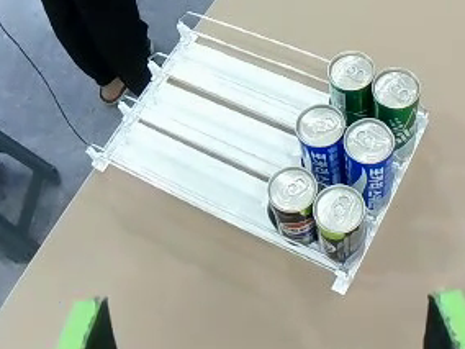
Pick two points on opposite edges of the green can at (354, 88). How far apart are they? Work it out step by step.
Real size: about 4.4 cm
Edges: (329, 88), (370, 88)
Apparent size = 370 - 329 = 41 px
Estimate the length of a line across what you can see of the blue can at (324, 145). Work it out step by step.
Real size: about 4.2 cm
Edges: (302, 145), (343, 145)
Apparent size = 343 - 302 = 41 px
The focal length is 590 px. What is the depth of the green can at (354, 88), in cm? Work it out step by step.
Depth = focal length * real size / apparent size = 590 * 4.4 / 41 = 63.3 cm
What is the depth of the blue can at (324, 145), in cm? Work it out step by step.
Depth = focal length * real size / apparent size = 590 * 4.2 / 41 = 60.4 cm
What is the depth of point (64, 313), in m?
0.683
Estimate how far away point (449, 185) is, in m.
0.698
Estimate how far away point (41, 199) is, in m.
1.792
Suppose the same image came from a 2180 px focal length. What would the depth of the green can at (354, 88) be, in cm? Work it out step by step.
Depth = focal length * real size / apparent size = 2180 * 4.4 / 41 = 234.0 cm
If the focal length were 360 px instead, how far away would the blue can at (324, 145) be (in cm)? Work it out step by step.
Depth = focal length * real size / apparent size = 360 * 4.2 / 41 = 36.9 cm
